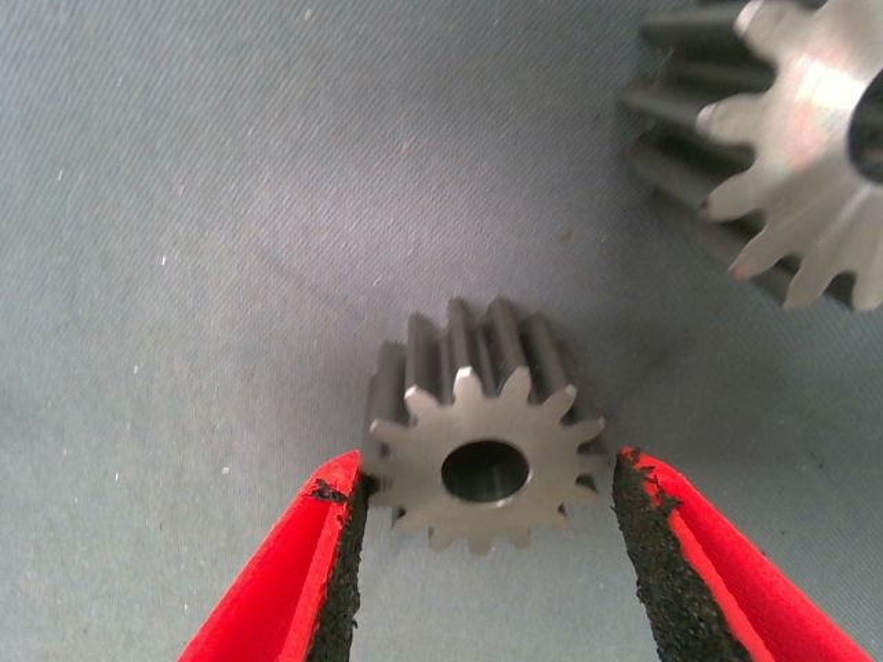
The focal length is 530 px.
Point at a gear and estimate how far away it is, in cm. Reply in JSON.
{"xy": [479, 454], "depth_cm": 9.4}
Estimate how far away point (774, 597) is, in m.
0.061
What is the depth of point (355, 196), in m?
0.090
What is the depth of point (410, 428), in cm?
8.0
